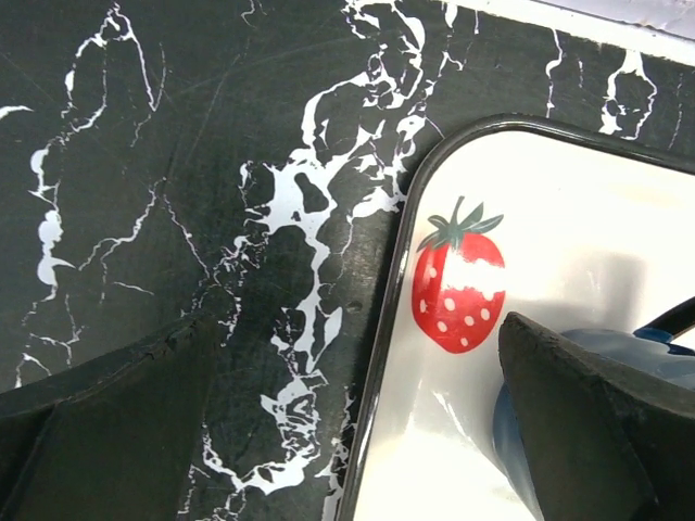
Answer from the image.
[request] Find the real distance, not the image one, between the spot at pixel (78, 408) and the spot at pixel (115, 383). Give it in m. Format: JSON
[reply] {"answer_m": 0.011}
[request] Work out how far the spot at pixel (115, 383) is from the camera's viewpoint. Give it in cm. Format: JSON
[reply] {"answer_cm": 8.9}
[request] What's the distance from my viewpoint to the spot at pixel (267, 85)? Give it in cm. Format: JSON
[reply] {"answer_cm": 18.8}
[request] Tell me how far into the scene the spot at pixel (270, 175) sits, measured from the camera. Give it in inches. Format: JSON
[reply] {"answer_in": 7.5}
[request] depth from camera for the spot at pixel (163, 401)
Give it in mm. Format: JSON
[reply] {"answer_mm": 109}
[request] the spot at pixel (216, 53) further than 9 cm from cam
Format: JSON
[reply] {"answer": true}
